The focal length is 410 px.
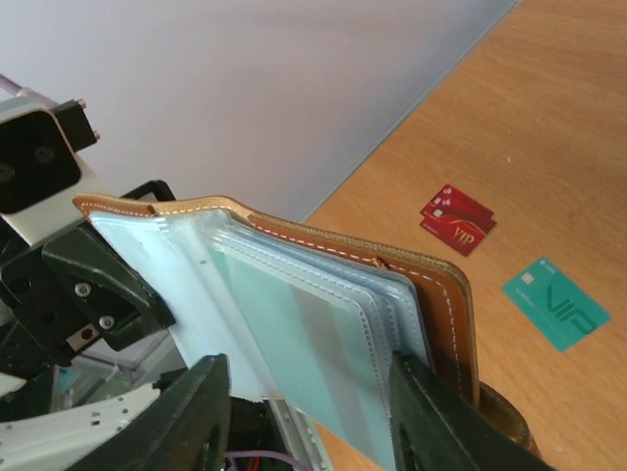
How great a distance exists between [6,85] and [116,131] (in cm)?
35.4

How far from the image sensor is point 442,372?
96 mm

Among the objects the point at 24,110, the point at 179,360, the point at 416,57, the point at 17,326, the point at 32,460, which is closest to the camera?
the point at 24,110

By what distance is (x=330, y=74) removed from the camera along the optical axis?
0.649 meters

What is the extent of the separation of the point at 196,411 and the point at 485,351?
15.79 inches

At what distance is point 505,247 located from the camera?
450mm

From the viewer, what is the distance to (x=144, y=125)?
582 mm

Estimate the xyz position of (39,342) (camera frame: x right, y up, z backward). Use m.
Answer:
(-0.141, -0.055, -0.206)

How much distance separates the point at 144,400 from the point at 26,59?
0.431 m

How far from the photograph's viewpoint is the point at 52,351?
0.210 meters

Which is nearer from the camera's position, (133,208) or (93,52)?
(133,208)

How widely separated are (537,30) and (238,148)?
469 mm

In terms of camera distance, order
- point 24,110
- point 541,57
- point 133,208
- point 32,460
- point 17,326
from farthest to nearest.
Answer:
point 541,57, point 32,460, point 17,326, point 24,110, point 133,208

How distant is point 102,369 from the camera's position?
77.0 cm

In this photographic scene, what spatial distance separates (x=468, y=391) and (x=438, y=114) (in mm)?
583

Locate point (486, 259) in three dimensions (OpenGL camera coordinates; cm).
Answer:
(19.3, -2.7, -45.7)

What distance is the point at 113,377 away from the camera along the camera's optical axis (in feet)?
2.607

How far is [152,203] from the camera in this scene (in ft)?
0.431

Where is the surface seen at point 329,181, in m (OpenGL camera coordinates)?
(0.029, 0.101, -0.759)

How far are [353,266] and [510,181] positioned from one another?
45.4 cm

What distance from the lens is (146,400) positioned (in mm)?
437

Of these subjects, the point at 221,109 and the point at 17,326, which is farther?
the point at 221,109

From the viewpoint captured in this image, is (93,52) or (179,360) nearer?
(93,52)
